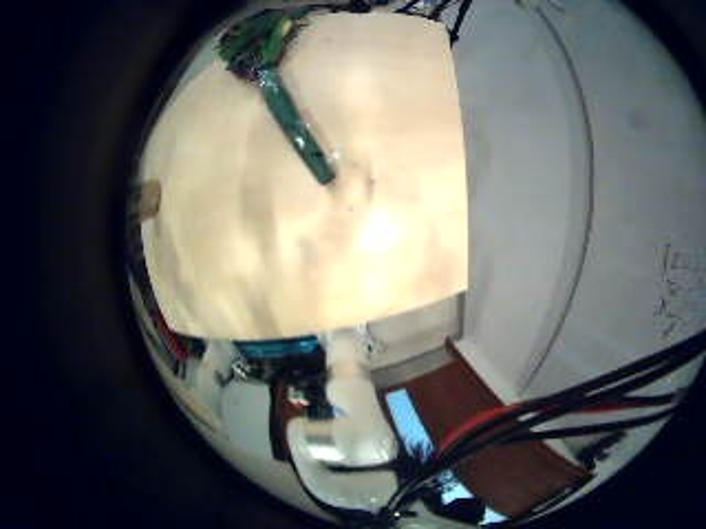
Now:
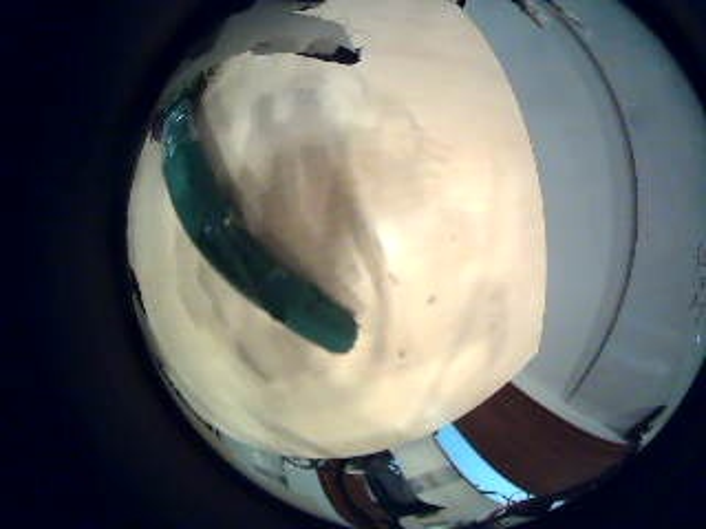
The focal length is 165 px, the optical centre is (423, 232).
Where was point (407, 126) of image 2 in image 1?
[379, 108]
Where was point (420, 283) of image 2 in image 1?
[369, 173]
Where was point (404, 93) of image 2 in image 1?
[382, 93]
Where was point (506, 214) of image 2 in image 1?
[427, 157]
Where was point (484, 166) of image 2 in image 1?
[416, 130]
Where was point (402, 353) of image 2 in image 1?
[352, 210]
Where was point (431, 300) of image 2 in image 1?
[373, 184]
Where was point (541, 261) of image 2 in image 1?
[460, 200]
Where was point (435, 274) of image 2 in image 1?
[378, 172]
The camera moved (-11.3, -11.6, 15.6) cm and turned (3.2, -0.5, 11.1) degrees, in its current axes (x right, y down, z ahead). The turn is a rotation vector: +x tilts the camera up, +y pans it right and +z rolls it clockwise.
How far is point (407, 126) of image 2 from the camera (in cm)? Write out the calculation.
Match in image 1: (379, 108)
Lens distortion: too large to triangulate
Depth ≈ 12.2 cm
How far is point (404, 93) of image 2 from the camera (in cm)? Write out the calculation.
Match in image 1: (382, 93)
Lens distortion: too large to triangulate
Depth ≈ 11.8 cm
